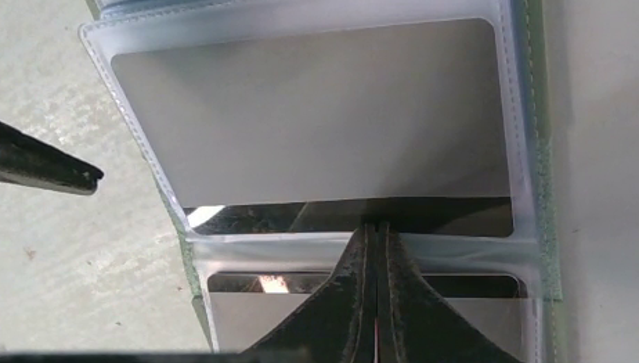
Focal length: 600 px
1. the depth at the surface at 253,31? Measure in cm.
Its depth is about 12.4 centimeters.
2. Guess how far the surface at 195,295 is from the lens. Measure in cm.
Depth: 18.7 centimeters.
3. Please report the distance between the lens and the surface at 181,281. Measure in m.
Close to 0.188 meters.
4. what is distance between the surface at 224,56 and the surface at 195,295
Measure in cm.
Looks like 8.5 centimeters.
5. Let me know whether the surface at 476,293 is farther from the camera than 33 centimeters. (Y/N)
N
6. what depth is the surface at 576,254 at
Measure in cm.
Approximately 13.7 centimeters.
